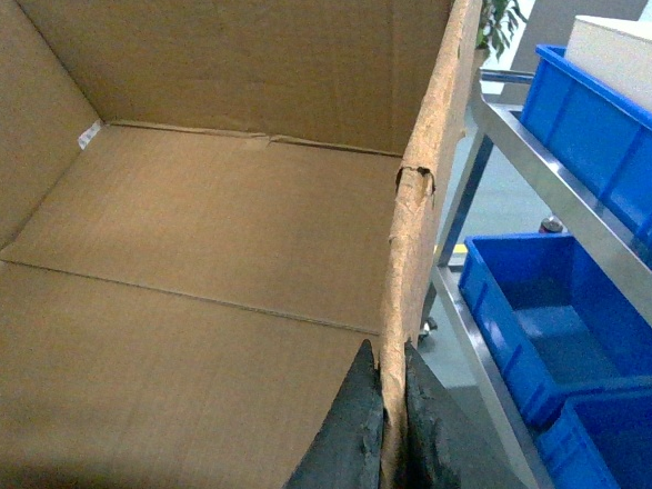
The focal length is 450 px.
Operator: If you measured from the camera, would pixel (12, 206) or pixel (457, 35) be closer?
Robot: pixel (457, 35)
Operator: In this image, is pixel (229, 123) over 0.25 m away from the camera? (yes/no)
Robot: Yes.
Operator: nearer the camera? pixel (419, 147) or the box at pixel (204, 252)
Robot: pixel (419, 147)
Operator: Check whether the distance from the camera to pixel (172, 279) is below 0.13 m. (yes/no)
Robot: No.
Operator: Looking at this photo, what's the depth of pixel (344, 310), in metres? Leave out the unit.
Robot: 0.282
